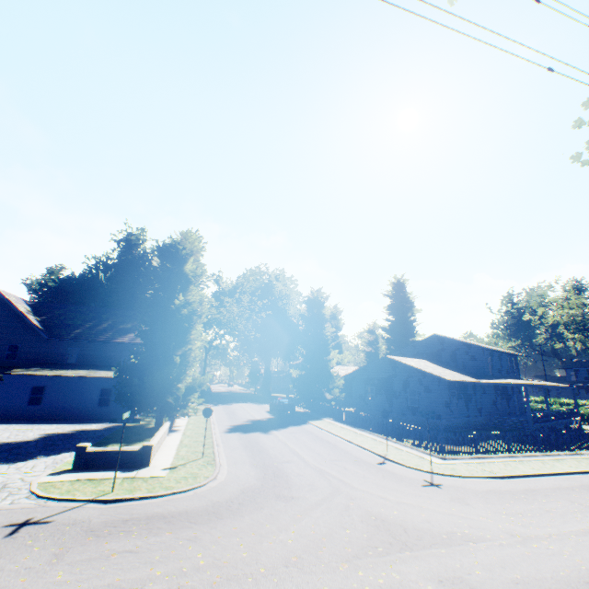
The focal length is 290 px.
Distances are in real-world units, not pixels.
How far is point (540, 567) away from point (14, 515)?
1354 centimetres

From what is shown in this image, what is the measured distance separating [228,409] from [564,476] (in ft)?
102

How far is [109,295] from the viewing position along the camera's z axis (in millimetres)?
41031

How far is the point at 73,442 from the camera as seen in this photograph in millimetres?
16719

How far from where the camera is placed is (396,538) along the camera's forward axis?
7.81 meters

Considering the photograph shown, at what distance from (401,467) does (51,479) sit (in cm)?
1472

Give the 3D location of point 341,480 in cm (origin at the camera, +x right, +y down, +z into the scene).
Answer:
(195, 765, 1209)

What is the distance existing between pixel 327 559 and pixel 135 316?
3565 centimetres

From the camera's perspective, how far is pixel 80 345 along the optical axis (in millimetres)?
30141

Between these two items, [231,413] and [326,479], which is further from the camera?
[231,413]

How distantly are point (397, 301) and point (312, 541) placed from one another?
55406mm

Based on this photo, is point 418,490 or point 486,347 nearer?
point 418,490

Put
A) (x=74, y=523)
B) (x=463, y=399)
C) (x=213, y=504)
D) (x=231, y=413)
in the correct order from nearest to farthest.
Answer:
(x=74, y=523)
(x=213, y=504)
(x=463, y=399)
(x=231, y=413)

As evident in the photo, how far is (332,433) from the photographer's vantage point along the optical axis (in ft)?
73.8

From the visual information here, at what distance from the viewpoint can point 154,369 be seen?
21703 mm

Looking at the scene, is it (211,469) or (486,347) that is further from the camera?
(486,347)

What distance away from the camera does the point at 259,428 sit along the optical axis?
23688 millimetres

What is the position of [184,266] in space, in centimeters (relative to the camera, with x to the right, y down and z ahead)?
(-932, -238, 2497)

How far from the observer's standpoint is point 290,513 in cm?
902

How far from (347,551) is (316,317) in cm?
3095

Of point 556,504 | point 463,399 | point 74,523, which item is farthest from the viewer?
point 463,399

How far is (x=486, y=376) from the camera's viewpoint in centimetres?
3077

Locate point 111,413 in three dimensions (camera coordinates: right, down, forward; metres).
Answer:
(-15.68, 10.23, 25.28)
